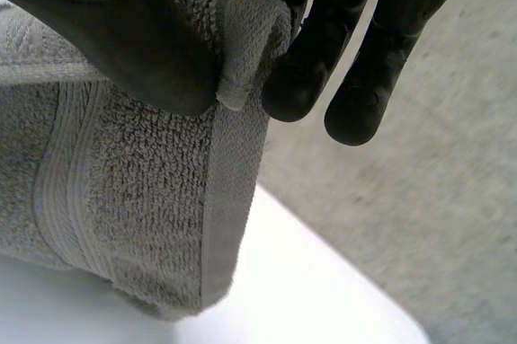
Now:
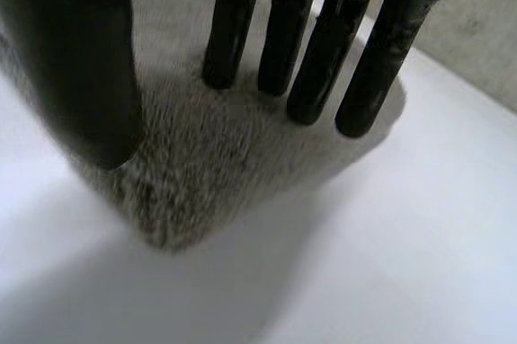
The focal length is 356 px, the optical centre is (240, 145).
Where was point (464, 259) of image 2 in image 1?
out of view
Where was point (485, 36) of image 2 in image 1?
[274, 153]
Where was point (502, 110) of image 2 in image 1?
[284, 214]
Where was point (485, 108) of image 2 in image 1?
[264, 216]
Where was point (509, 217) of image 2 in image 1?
[203, 338]
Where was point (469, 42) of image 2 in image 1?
[264, 157]
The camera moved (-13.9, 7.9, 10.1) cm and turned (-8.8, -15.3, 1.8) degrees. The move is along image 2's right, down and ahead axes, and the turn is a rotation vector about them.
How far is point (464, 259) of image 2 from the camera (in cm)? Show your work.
In image 1: out of view, so can't triangulate
Depth by eye ≈ 20.3 cm
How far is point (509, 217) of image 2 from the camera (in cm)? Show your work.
In image 1: (203, 338)
Lens distortion: small
Without the rotation = (203, 338) rotated by (8.8, 15.3, -1.8) degrees = (303, 273)
Parallax in x = 303 - 509 = -206 px
Pixels from centre = 303 - 240 = 63 px
Depth = (focal length · move right - pixels from centre · move ahead) / parallax = (356 · (-13.9) - 63 · 10.1) / (-206) = (-4948.4 - 636.3) / (-206) = -5584.7 / (-206) = 27.1 cm
